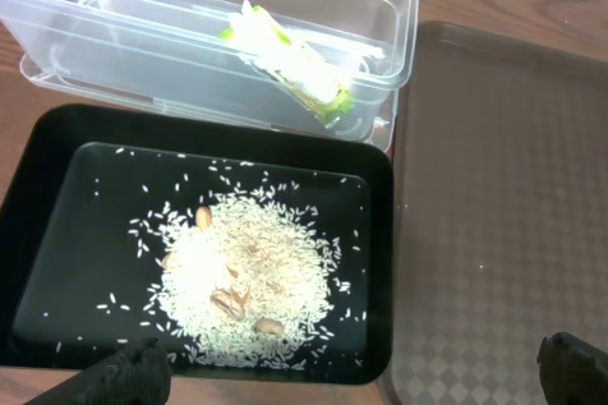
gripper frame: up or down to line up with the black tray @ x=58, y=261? Down.
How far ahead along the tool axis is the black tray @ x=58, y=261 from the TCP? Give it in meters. Approximately 0.183 meters.
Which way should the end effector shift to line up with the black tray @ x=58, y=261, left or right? Left!
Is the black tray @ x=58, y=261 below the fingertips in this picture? No.
